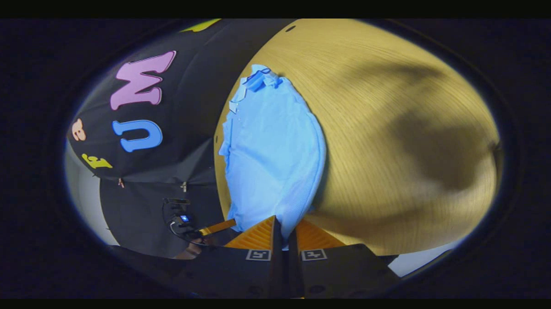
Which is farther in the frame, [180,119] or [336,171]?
[180,119]

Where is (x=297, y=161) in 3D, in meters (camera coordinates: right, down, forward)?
(0.027, 0.010, 0.183)

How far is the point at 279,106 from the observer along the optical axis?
0.741 ft

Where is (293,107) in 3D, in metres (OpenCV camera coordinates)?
(0.025, -0.076, 0.196)

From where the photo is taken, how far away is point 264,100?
275 millimetres

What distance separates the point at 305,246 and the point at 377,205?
75 mm

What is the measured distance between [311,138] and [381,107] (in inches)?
3.36

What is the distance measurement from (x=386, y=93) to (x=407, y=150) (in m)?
0.060

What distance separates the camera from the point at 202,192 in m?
0.983

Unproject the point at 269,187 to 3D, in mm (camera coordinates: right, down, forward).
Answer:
(-11, 62, 237)

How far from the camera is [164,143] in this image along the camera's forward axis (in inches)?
27.91

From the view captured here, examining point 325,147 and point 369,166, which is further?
point 325,147

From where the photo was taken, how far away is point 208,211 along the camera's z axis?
109.4 cm

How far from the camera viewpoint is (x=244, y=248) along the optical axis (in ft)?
0.250

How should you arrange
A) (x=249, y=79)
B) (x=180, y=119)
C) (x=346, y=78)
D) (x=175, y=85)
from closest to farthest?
(x=346, y=78), (x=249, y=79), (x=175, y=85), (x=180, y=119)

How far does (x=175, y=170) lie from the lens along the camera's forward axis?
912 millimetres

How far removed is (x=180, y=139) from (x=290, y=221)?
901 mm

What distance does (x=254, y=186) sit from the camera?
0.942 ft

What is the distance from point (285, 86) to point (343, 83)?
108mm

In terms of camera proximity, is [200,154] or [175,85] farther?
[200,154]

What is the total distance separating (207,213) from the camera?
1091 mm

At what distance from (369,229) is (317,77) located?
0.211 m

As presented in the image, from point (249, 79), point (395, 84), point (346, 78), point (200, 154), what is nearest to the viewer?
point (395, 84)
